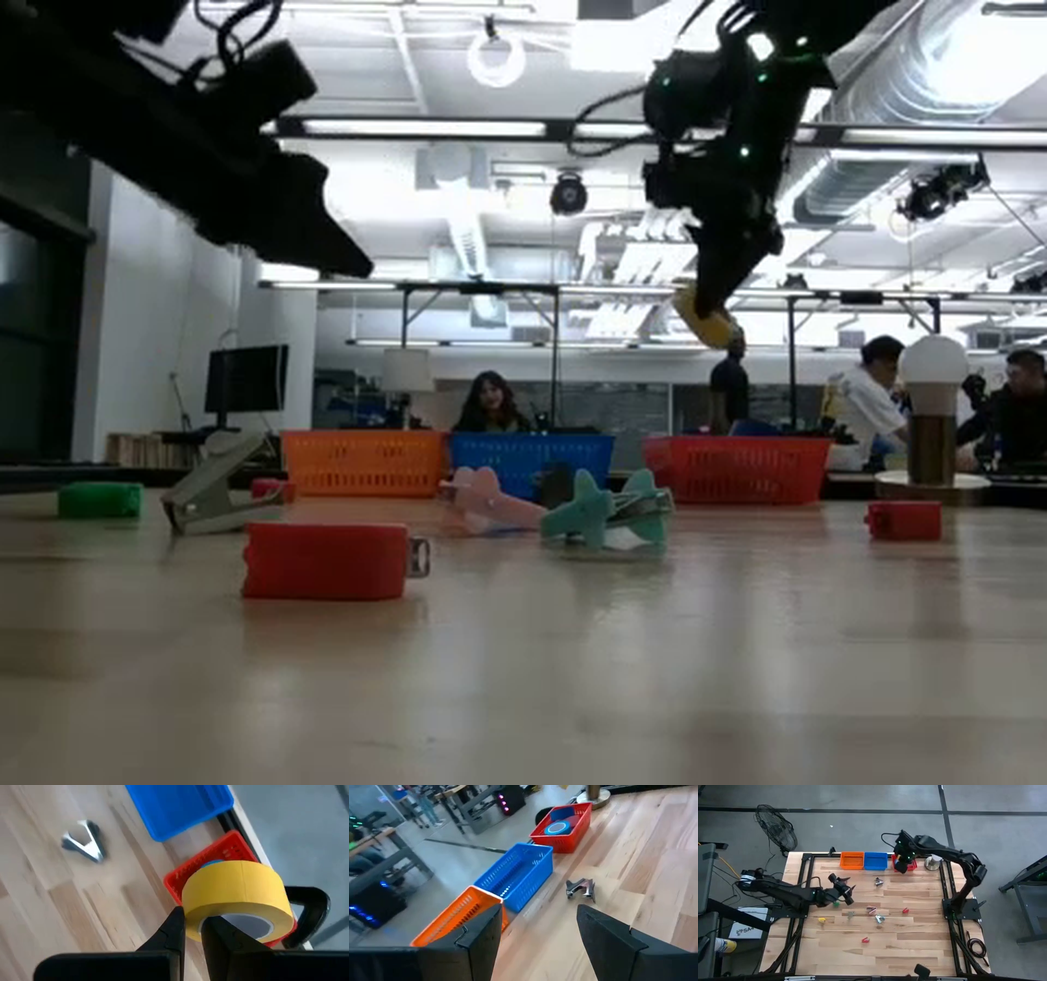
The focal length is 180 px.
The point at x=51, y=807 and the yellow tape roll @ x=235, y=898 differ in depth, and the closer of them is the yellow tape roll @ x=235, y=898.
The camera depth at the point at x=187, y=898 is 0.095 m.
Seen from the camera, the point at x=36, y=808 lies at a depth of 0.245 m.
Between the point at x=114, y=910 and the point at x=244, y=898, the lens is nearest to the point at x=244, y=898.
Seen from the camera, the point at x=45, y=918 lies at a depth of 0.247 m.
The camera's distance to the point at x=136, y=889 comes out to 0.259 m.
